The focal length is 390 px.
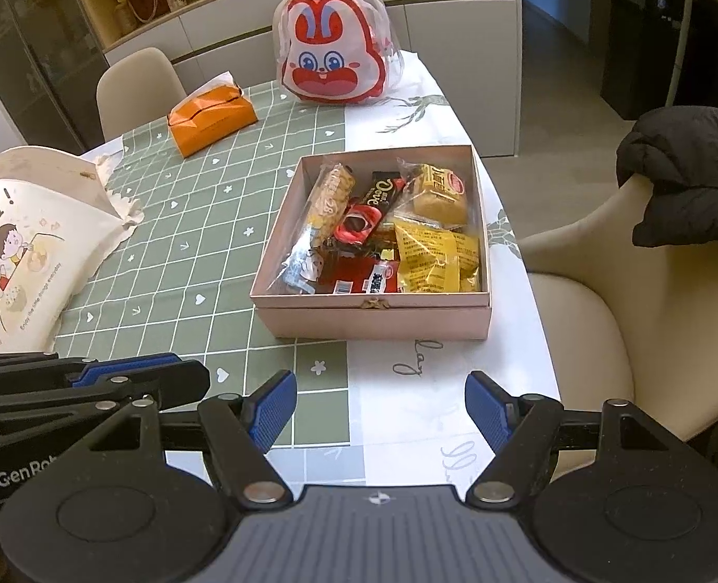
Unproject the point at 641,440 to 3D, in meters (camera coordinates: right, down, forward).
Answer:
(0.063, 0.034, 0.066)

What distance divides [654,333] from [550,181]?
116.3 centimetres

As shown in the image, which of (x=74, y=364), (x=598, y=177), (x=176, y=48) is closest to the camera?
(x=74, y=364)

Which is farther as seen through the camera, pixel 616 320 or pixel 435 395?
pixel 616 320

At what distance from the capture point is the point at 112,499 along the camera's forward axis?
0.155 feet

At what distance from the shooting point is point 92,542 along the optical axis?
1.45 inches

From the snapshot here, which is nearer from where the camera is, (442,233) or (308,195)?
(442,233)

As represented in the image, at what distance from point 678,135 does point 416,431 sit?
508 millimetres

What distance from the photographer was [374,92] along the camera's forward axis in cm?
58.0

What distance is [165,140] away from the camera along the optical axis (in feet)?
2.347

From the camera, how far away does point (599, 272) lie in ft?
2.109

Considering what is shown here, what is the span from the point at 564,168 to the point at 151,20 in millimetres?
1990

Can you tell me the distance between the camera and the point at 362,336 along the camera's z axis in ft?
1.132

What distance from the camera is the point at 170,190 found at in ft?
1.908

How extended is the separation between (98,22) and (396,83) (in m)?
1.506

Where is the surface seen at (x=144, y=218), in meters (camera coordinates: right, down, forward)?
(-0.347, -0.116, 0.553)

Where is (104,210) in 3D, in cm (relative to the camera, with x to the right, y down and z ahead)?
(-43.7, -13.6, 55.1)

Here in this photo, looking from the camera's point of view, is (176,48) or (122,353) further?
(176,48)

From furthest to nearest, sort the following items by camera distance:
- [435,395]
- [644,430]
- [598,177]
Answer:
[598,177] > [435,395] > [644,430]

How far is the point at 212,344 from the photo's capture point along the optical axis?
383 mm

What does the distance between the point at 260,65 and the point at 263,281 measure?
1.315m

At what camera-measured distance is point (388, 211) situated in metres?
0.382

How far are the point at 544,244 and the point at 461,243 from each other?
45.2 centimetres
